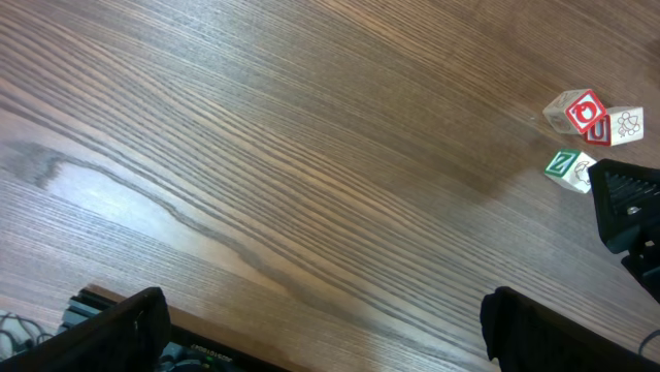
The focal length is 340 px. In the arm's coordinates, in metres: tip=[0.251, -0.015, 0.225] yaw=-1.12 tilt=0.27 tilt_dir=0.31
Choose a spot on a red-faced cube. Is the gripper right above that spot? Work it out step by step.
Red-faced cube: pixel (573, 113)
Spot straight below the gripper: (320, 175)
Error right in the image ≈ 0.226 m
Error up in the image ≈ 0.063 m
Image right, in the arm's axes = (cos(yaw), sin(yaw)) = (cos(-1.12), sin(-1.12)) = (0.436, -0.900)
Image up, in the arm's axes = (-sin(yaw), cos(yaw)) = (0.900, 0.436)
Move = error right × image right + error up × image up = 0.226 × (0.436, -0.900) + 0.063 × (0.900, 0.436) = (0.155, -0.176) m
New position = tip + move = (0.251, -0.015) + (0.155, -0.176) = (0.406, -0.191) m
Length of the move = √(0.155² + (-0.176)²) = 0.235 m
Lined up (within 0.02 m)? 0.235 ≥ 0.02, so no
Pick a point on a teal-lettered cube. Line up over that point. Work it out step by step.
Teal-lettered cube: pixel (571, 161)
Spot straight below the gripper: (320, 175)
Error right in the image ≈ 0.234 m
Error up in the image ≈ 0.019 m
Image right, in the arm's axes = (cos(yaw), sin(yaw)) = (cos(-1.12), sin(-1.12)) = (0.436, -0.900)
Image up, in the arm's axes = (-sin(yaw), cos(yaw)) = (0.900, 0.436)
Move = error right × image right + error up × image up = 0.234 × (0.436, -0.900) + 0.019 × (0.900, 0.436) = (0.119, -0.202) m
New position = tip + move = (0.251, -0.015) + (0.119, -0.202) = (0.370, -0.217) m
Length of the move = √(0.119² + (-0.202)²) = 0.234 m
Lined up before the move (within 0.02 m)? 0.234 ≥ 0.02, so no
